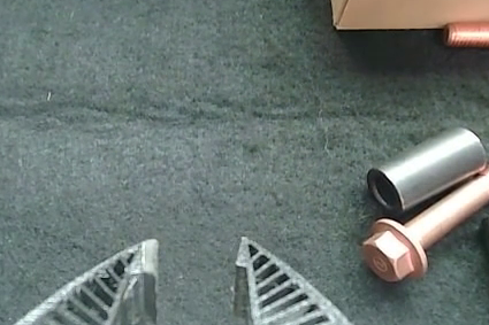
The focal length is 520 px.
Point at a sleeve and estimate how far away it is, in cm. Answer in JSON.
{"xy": [426, 167], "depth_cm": 15.6}
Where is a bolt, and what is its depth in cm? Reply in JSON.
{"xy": [455, 213], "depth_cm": 15.6}
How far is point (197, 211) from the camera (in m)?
0.166
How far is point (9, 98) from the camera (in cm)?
18.1
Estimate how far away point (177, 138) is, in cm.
17.6
